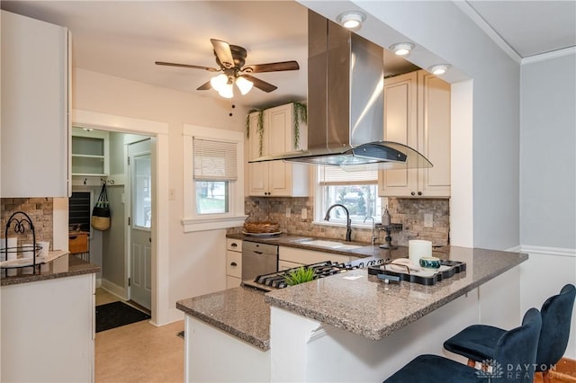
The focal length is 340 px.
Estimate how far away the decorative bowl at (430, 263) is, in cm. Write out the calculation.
Endpoints: (419, 262), (440, 263)
Actual size ≈ 9.7 cm
Size in the image = √((440 - 419)² + (263 - 262)²) = 21 px
Depth = focal length · actual size / size in the image = 340 · 9.7 / 21 = 157.0 cm
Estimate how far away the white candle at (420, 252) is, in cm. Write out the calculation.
Endpoints: (419, 239), (419, 265)
Actual size ≈ 12.9 cm
Size in the image = 265 - 239 = 26 px
Depth = focal length · actual size / size in the image = 340 · 12.9 / 26 = 168.7 cm
